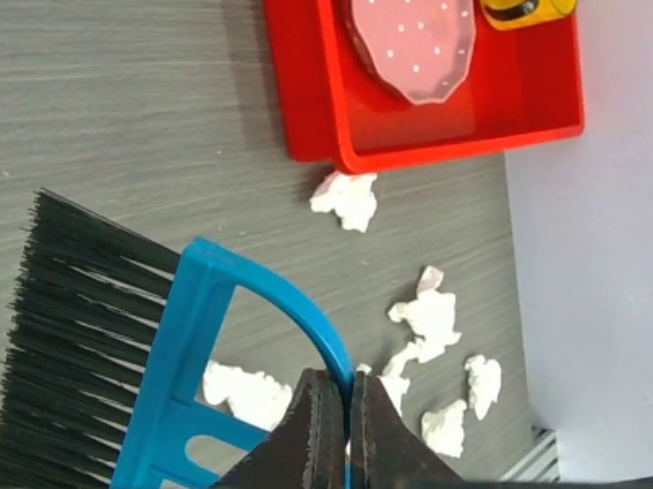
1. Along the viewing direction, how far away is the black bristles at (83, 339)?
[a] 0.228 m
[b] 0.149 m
[b] 0.149 m
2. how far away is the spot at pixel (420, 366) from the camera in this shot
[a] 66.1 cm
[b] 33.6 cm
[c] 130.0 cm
[a] 66.1 cm
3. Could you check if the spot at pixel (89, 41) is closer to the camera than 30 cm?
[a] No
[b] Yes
[a] No
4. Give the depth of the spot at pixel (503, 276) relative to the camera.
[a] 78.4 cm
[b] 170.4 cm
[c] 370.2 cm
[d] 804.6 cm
[a] 78.4 cm
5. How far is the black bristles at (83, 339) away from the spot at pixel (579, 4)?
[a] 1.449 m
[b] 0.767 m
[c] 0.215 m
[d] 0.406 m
[b] 0.767 m
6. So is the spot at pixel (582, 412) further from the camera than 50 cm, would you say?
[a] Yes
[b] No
[a] Yes
